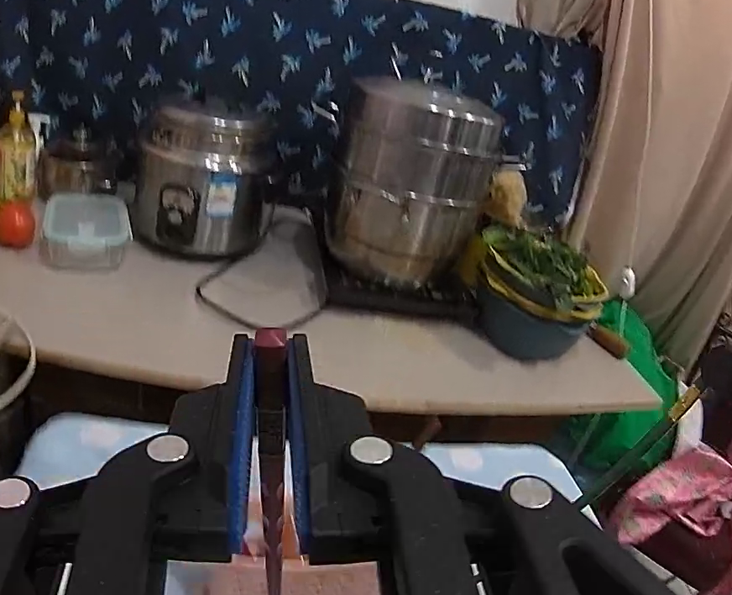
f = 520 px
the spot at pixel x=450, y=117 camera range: 29 in
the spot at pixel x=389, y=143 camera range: 30 in
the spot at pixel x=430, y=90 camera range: 30 in
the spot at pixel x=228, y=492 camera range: 3 in
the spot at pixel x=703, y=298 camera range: 48 in
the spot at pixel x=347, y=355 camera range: 30 in
